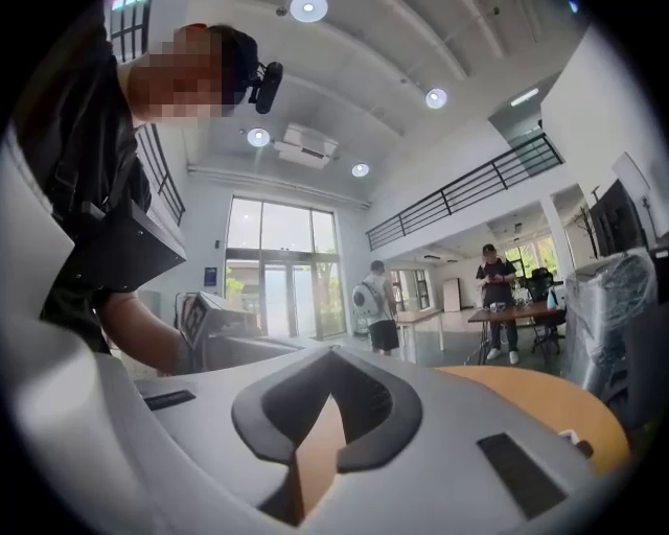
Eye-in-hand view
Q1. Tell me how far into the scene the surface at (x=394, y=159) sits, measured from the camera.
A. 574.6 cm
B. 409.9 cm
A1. A.

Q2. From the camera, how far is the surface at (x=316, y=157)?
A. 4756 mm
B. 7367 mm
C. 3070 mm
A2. A.

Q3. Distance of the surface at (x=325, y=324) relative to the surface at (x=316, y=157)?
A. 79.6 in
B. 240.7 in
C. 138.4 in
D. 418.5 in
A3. B.

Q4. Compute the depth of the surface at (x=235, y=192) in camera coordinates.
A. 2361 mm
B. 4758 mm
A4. B.

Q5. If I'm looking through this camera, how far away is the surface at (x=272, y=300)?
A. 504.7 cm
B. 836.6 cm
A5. A.

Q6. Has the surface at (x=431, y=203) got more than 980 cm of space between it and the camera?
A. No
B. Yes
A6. A.

